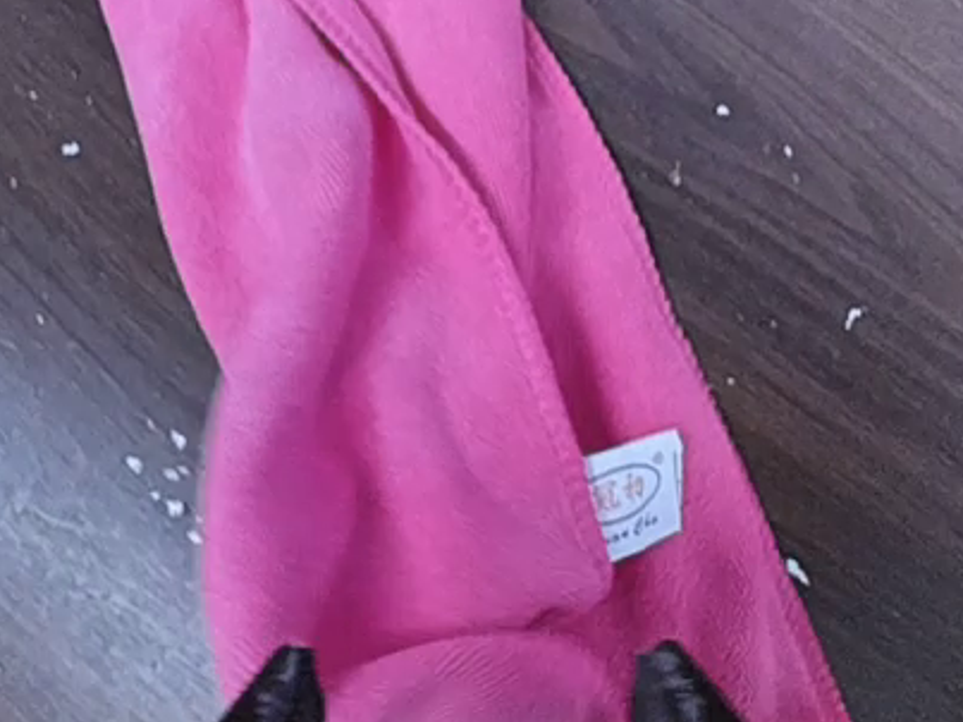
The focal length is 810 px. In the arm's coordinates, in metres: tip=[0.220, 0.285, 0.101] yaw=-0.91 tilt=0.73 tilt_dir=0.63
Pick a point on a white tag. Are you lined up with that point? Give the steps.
White tag: at (636, 479)
Spot straight below the gripper: (471, 621)
Error right in the picture: about 0.035 m
Error up in the picture: about 0.027 m
Picture right, in the arm's axes = (cos(yaw), sin(yaw)) = (cos(-0.91), sin(-0.91)) = (0.614, -0.790)
Picture up, in the arm's axes = (-sin(yaw), cos(yaw)) = (0.790, 0.614)
Move = error right * picture right + error up * picture up = 0.035 * (0.614, -0.790) + 0.027 * (0.790, 0.614) = (0.043, -0.011) m
Goal = tip + move = (0.220, 0.285) + (0.043, -0.011) = (0.263, 0.274) m
Distance to move = sqrt(0.043^2 + (-0.011)^2) = 0.044 m
Lined up (within 0.02 m)? 0.044 >= 0.02, so no
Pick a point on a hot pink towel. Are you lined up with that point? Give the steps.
Hot pink towel: at (409, 242)
Spot straight below the gripper: (471, 621)
Error right in the picture: about -0.012 m
Error up in the picture: about 0.080 m
Picture right, in the arm's axes = (cos(yaw), sin(yaw)) = (cos(-0.91), sin(-0.91)) = (0.614, -0.790)
Picture up, in the arm's axes = (-sin(yaw), cos(yaw)) = (0.790, 0.614)
Move = error right * picture right + error up * picture up = -0.012 * (0.614, -0.790) + 0.080 * (0.790, 0.614) = (0.056, 0.059) m
Goal = tip + move = (0.220, 0.285) + (0.056, 0.059) = (0.276, 0.344) m
Distance to move = sqrt(0.056^2 + 0.059^2) = 0.081 m
Lined up (within 0.02 m)? 0.081 >= 0.02, so no
